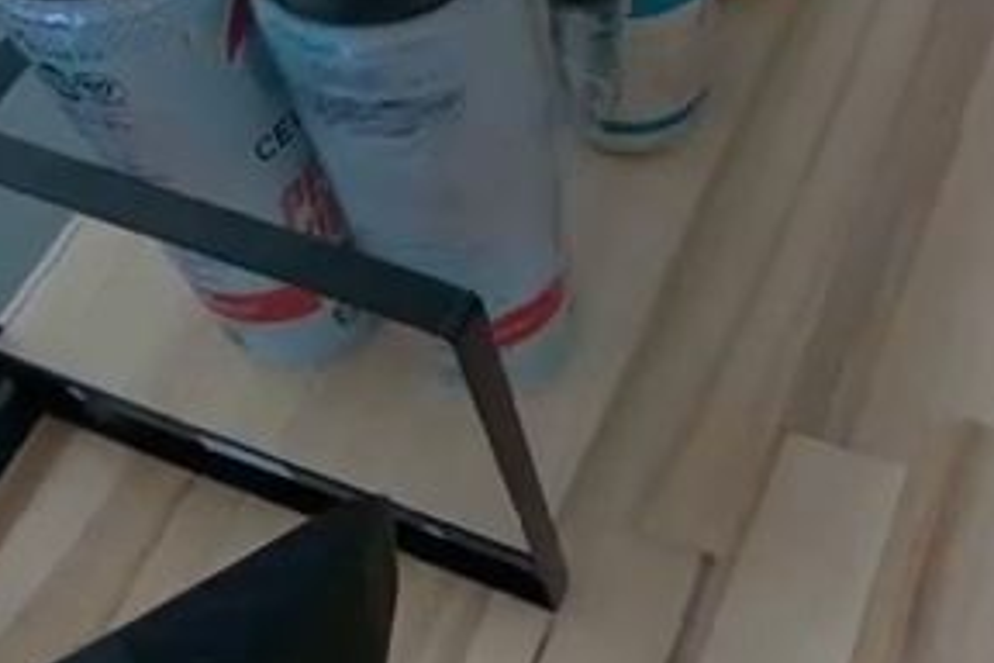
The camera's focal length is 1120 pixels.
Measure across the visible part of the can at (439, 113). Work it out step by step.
Actual size ≈ 5.2 cm
Edges: (317, 139), (547, 91)
Size in the image = √((547 − 317)² + (139 − 91)²) = 235 px
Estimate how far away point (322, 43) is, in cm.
21.4
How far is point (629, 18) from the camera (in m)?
0.327
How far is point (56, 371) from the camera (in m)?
0.356
